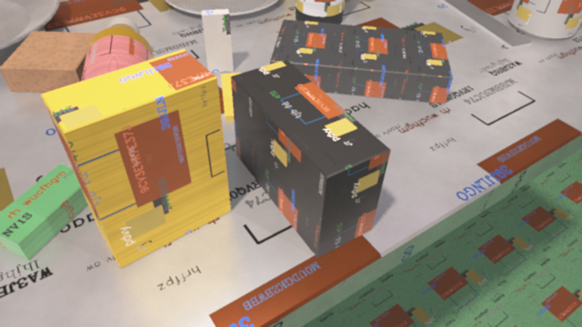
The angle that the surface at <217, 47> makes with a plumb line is 0°.
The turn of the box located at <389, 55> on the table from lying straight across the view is 7°.
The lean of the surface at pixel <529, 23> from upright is 0°.
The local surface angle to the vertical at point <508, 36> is 89°.
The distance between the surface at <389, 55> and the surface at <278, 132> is 19 centimeters.
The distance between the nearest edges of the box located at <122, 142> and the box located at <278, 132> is 3 centimeters.
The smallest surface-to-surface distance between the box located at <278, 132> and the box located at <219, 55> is 11 centimeters.
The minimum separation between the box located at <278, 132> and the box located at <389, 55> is 7 centimeters.
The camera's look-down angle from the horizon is 44°.
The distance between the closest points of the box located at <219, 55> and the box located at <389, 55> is 4 centimeters.
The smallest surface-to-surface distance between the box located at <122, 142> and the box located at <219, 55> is 15 centimeters.
